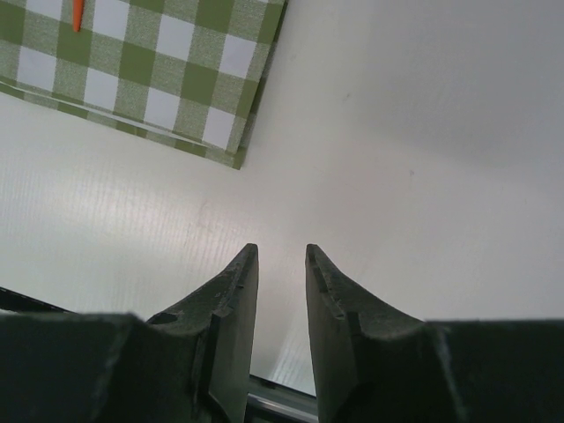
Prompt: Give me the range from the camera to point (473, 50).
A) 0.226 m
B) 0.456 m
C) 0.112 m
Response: A) 0.226 m

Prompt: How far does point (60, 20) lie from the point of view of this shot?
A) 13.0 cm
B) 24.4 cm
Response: B) 24.4 cm

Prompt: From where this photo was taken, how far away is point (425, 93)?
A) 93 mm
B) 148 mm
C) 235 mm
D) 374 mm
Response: C) 235 mm

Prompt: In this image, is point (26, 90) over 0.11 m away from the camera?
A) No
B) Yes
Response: B) Yes

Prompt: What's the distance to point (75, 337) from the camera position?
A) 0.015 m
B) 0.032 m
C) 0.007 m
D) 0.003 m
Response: B) 0.032 m

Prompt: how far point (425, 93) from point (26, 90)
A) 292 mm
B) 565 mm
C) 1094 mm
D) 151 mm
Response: A) 292 mm

